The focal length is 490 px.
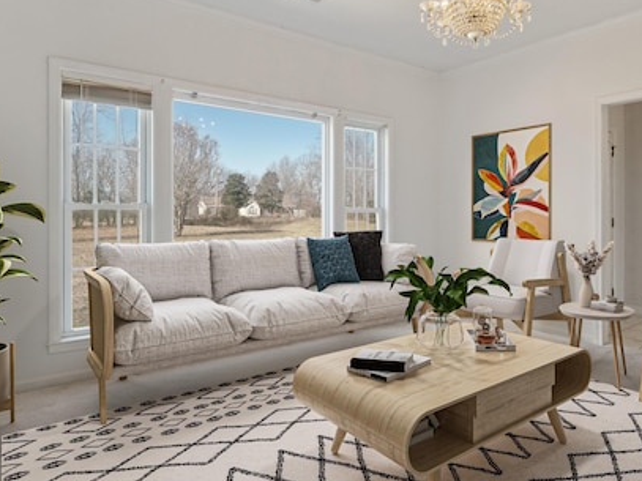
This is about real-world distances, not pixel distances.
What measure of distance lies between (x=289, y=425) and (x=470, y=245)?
3.33 metres

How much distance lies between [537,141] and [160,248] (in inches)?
138

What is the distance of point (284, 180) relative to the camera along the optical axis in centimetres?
482

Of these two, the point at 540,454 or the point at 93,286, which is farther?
the point at 93,286

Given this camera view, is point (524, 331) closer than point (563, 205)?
Yes

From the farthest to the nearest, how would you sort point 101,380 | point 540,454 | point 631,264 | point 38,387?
point 631,264 > point 38,387 > point 101,380 > point 540,454

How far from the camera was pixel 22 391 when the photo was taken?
3.40 meters

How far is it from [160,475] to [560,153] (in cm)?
406

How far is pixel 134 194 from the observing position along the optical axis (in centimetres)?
391

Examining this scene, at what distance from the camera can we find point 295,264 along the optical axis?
413 cm

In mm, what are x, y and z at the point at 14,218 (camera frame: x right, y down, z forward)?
(-1942, -153, 3400)

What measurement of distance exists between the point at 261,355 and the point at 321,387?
6.57ft

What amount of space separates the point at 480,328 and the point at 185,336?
5.38ft

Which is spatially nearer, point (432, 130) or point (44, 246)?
point (44, 246)

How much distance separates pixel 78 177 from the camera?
12.1 ft

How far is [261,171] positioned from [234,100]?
699mm

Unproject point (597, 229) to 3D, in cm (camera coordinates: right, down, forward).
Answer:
(245, -10, 413)

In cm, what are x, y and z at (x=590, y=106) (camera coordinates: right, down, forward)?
(243, -121, 415)

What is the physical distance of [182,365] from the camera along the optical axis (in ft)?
9.74

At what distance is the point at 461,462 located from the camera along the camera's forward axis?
7.20 ft

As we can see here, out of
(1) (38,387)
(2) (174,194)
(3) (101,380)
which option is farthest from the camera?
(2) (174,194)

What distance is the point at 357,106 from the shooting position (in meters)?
5.00

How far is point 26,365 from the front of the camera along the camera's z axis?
3451 millimetres
